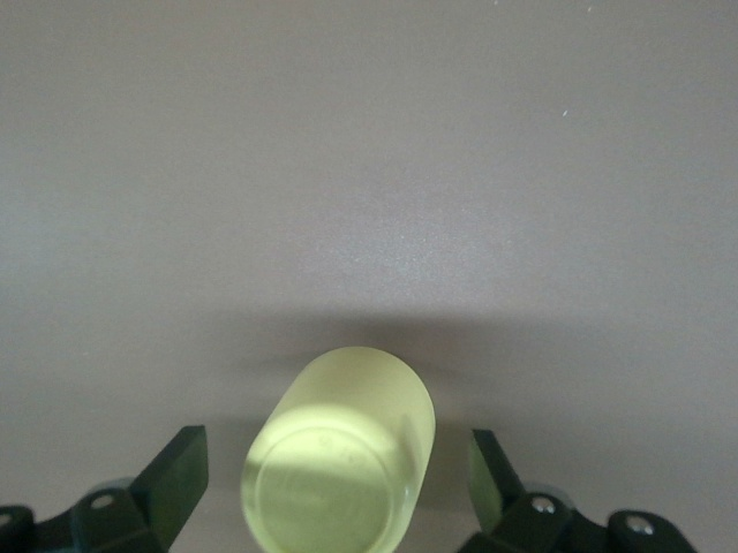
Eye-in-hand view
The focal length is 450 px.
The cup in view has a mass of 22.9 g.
What is the range offset of pixel (578,44) behind the yellow cup at pixel (340,455) in millimeters? Number only. Answer: 82
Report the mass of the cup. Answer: The cup has a mass of 22.9 g.
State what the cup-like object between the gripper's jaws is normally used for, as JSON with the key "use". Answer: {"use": "holding drinks"}
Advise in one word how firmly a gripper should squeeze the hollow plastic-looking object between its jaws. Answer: Gently
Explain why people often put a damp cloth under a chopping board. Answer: A damp cloth keeps the board from sliding around while you cut.
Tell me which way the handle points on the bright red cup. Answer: The cup is pale yellow-green, with no visible handle.
